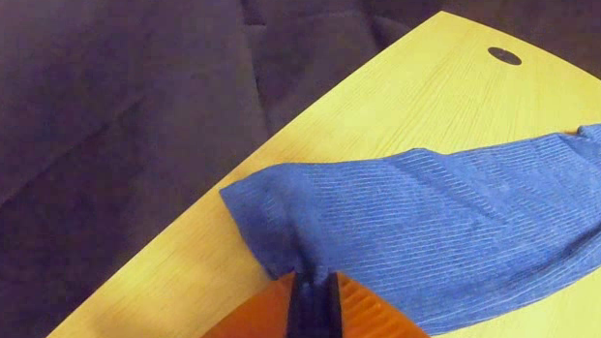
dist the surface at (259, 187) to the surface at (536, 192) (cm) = 21.6
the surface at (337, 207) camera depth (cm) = 19.6
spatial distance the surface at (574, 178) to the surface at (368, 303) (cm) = 24.1
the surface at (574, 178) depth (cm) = 19.7
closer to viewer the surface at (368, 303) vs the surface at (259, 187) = surface at (368, 303)
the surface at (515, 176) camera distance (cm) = 20.9
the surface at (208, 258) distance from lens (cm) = 18.3
